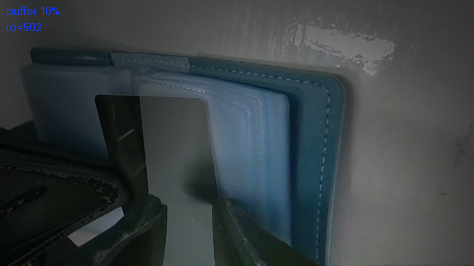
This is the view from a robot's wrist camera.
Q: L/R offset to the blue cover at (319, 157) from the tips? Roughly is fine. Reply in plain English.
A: Maybe 4 centimeters right.
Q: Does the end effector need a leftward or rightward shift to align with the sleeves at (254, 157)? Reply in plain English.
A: Right for the sleeves at (254, 157).
